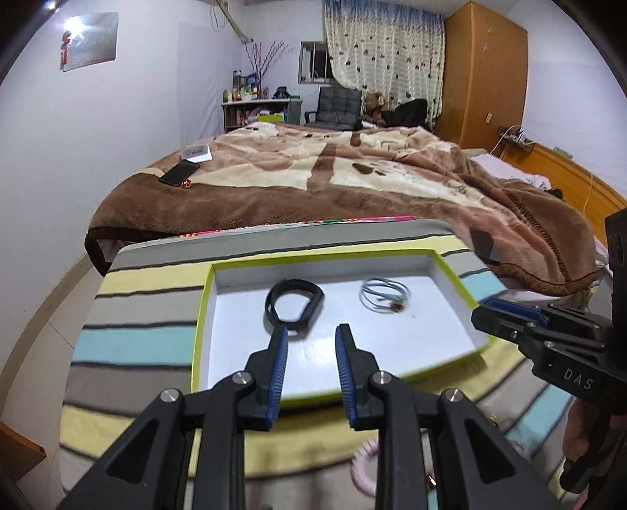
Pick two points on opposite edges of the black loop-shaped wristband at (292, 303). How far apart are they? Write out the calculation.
Actual span ≈ 5.1 cm
Opposite edges: (266, 297), (315, 310)
Apparent span = sqrt((315 - 266)^2 + (310 - 297)^2) = 51 px
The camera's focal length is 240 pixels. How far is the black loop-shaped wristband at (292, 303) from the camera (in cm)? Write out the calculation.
Depth = focal length * actual span / apparent span = 240 * 5.1 / 51 = 24.0 cm
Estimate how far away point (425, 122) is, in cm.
194.5
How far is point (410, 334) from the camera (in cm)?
22.7
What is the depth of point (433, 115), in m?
1.859
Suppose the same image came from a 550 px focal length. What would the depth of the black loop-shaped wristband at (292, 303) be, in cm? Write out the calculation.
Depth = focal length * actual span / apparent span = 550 * 5.1 / 51 = 55.0 cm
